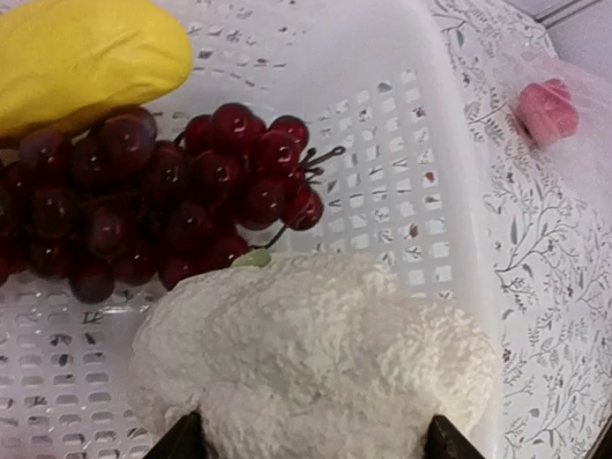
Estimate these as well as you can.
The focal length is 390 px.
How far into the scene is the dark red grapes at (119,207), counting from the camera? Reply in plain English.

I'd say 13.5 cm.

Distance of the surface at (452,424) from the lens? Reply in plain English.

The depth is 8.2 cm.

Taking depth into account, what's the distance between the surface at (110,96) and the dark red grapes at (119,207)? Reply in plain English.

About 4.4 cm.

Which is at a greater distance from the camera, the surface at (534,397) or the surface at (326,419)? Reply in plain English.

It would be the surface at (534,397).

